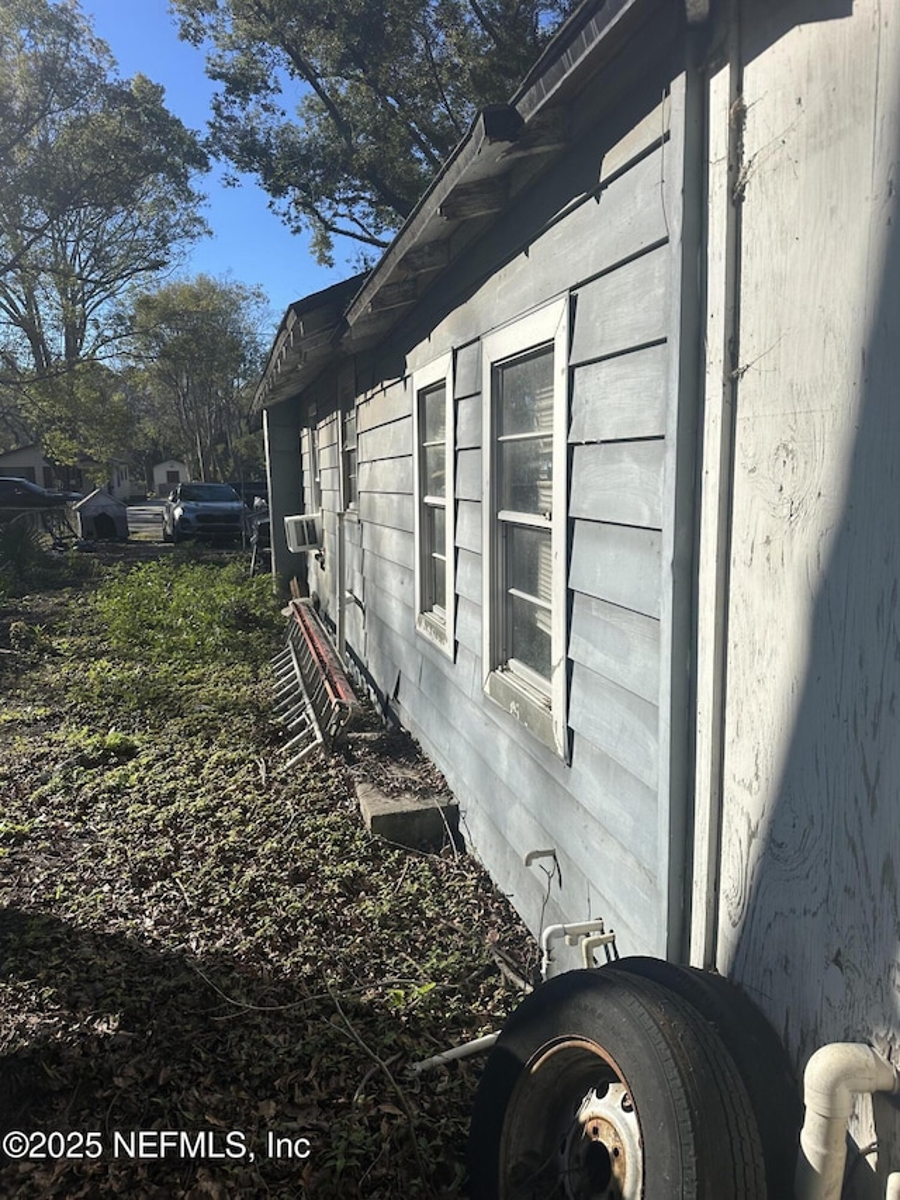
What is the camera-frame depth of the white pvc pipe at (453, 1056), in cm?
272.1
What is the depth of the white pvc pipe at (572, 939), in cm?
261.1
